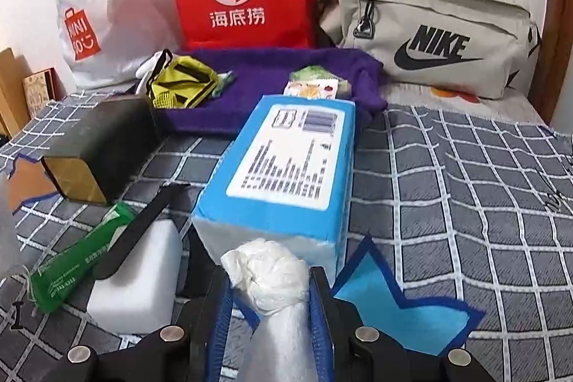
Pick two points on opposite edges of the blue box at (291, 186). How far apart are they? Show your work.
True span ≈ 9.2 cm
Opposite edges: (211, 177), (350, 193)
Span in the image = √((350 - 211)² + (193 - 177)²) = 140 px
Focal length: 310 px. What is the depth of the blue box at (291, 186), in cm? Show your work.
Distance = focal length · true span / span in the image = 310 · 9.2 / 140 = 20.4 cm
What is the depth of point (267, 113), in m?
0.256
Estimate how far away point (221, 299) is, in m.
0.098
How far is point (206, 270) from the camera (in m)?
0.216
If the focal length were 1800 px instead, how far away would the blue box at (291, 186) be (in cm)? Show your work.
Distance = focal length · true span / span in the image = 1800 · 9.2 / 140 = 118.3 cm
